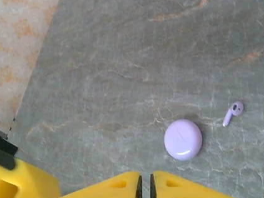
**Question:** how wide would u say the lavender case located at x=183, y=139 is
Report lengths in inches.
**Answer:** 1.9in

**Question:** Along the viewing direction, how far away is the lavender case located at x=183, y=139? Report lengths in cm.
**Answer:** 29.1cm

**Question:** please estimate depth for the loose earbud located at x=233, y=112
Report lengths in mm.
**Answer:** 269mm

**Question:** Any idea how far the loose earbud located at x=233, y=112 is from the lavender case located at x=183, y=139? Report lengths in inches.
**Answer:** 2.6in

